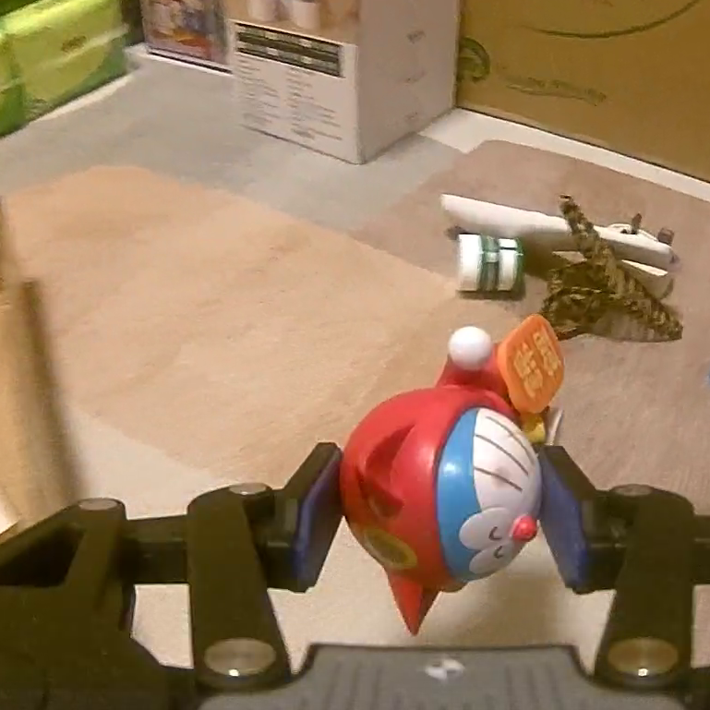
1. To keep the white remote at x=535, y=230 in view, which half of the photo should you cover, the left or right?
left
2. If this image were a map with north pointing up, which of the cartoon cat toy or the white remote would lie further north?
the white remote
